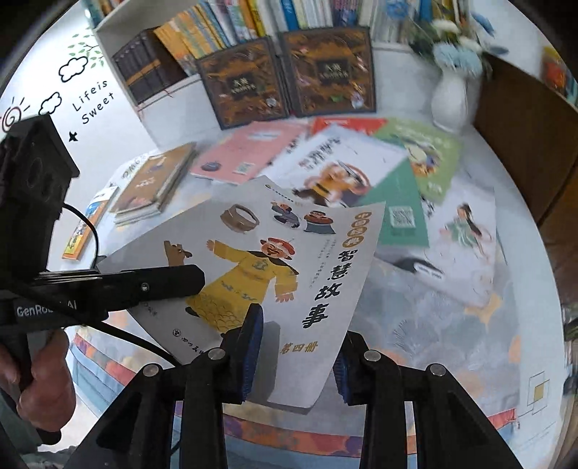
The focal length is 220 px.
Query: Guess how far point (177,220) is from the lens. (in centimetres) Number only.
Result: 15.9
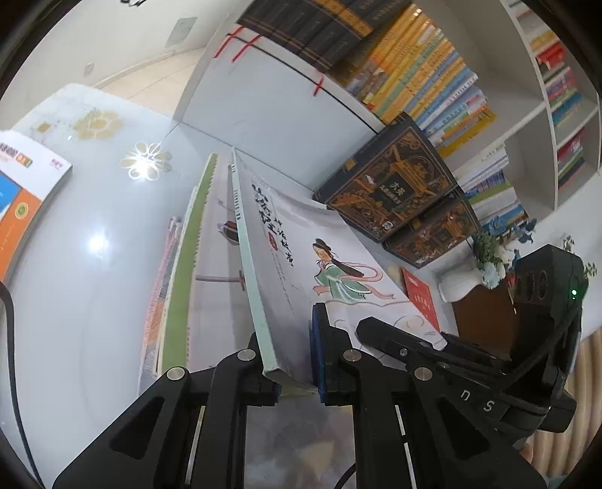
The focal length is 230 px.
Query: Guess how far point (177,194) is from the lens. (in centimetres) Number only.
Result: 24.6
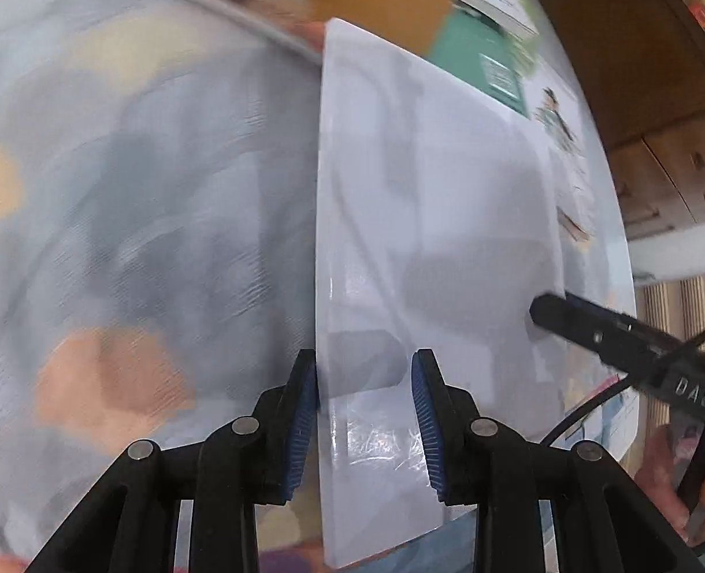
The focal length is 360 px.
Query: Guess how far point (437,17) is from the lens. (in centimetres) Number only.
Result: 17.1
